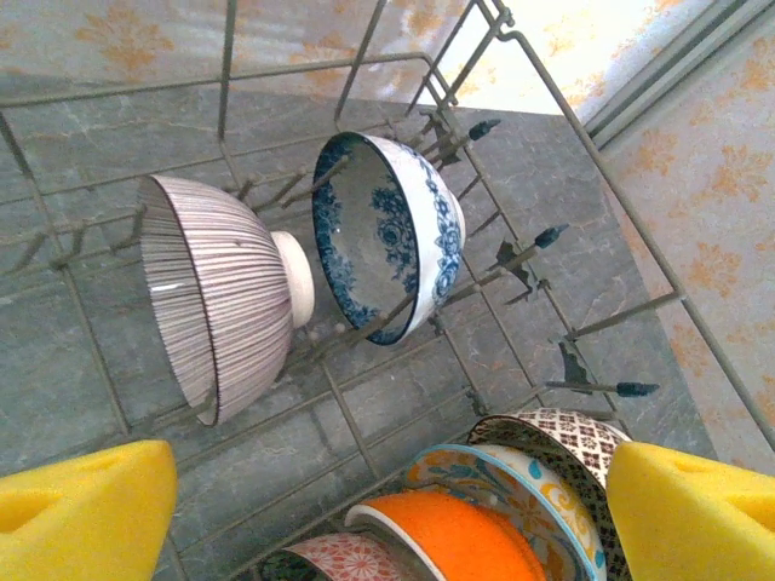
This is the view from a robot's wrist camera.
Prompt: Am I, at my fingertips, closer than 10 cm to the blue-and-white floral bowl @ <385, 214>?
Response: No

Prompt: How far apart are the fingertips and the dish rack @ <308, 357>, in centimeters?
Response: 23.8 cm

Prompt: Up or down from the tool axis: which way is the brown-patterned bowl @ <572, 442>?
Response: Down

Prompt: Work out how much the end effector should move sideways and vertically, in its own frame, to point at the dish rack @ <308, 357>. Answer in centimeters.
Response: 5.8 cm left; 11.3 cm down

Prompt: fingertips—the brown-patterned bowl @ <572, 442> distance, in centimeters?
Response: 15.9 cm

